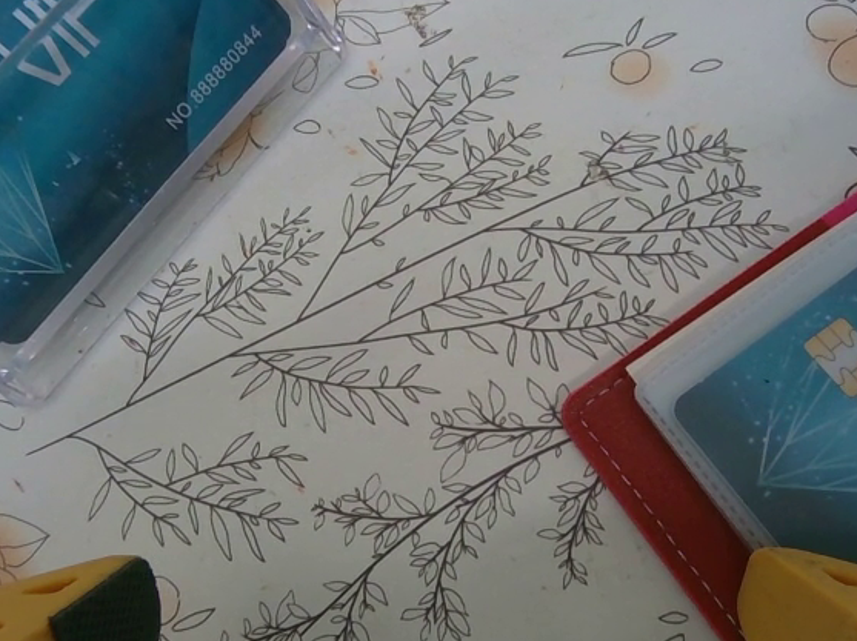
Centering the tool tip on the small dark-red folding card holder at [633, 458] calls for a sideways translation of 3.2 centimetres right.
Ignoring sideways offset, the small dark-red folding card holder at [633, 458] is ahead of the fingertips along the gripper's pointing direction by 1.7 centimetres.
